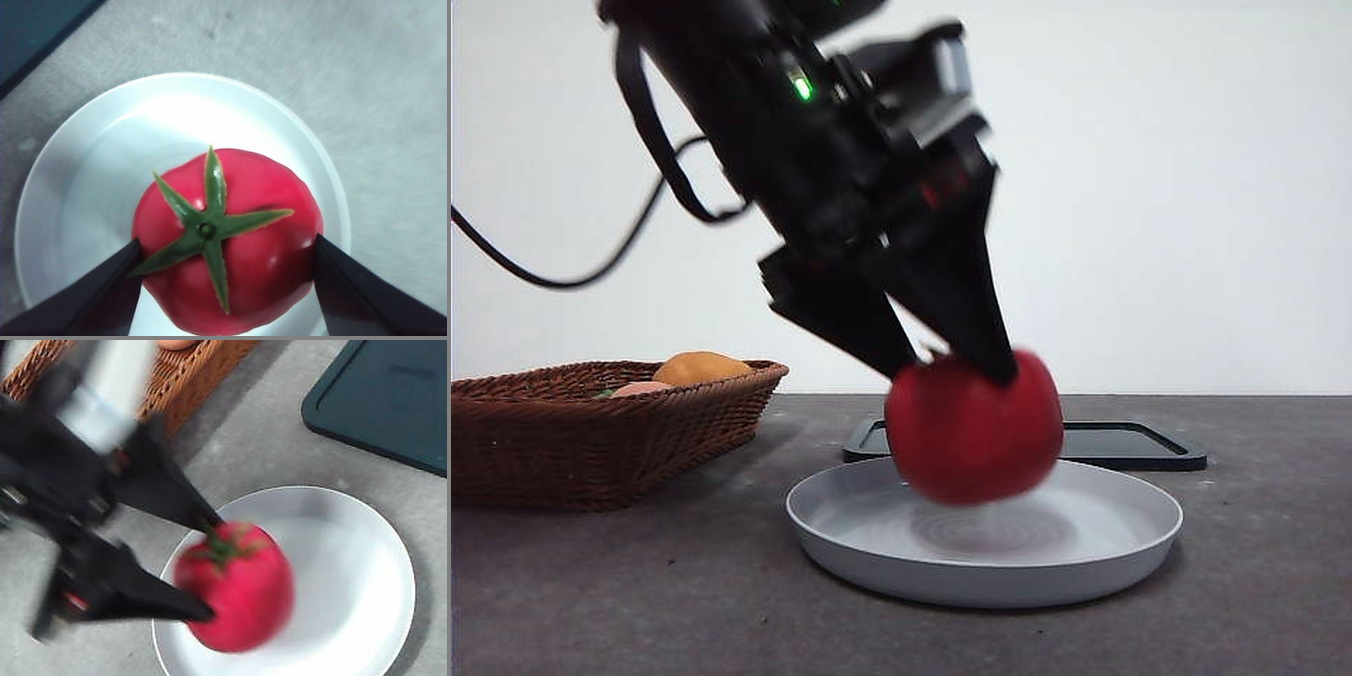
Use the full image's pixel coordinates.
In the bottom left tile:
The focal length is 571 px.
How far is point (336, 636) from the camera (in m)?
0.385
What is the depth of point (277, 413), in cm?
50.4
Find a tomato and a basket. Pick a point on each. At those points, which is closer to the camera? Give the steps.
Tomato: pixel (235, 587), depth ≈ 31.6 cm
Basket: pixel (202, 357), depth ≈ 47.8 cm
Comparison: 31.6 < 47.8
Answer: tomato
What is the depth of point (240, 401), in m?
0.527
